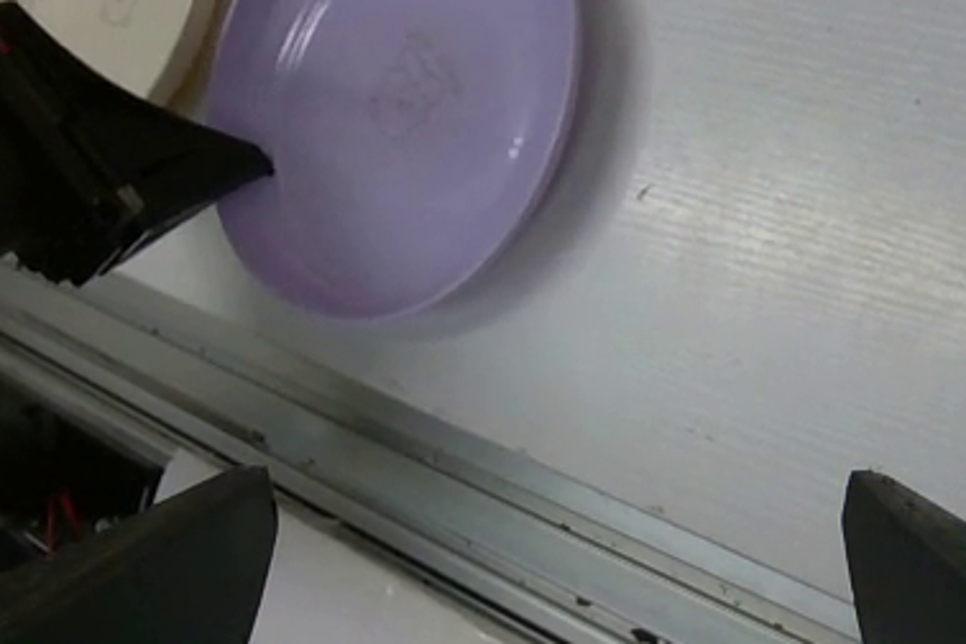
The scene depth at the plate at <397, 65> is 43.2 cm.
With respect to the gripper tips, the lateral displacement of the plate at <397, 65> is 8.1 cm left.
